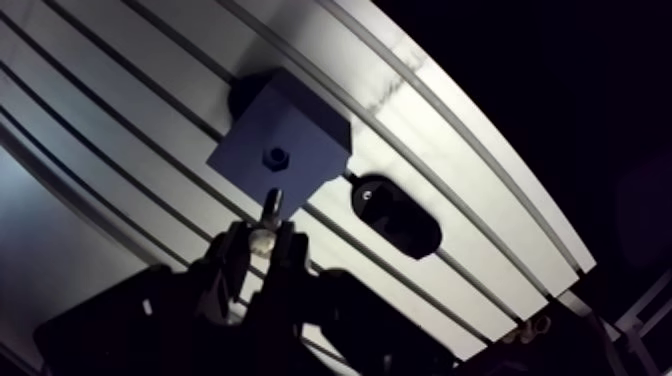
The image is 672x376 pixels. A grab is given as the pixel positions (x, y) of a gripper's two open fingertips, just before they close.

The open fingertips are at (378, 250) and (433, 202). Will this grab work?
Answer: Yes

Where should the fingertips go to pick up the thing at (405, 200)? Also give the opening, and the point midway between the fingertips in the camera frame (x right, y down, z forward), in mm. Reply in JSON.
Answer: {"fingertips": [[372, 245], [425, 195]], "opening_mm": 72, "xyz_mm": [61, 21, 352]}

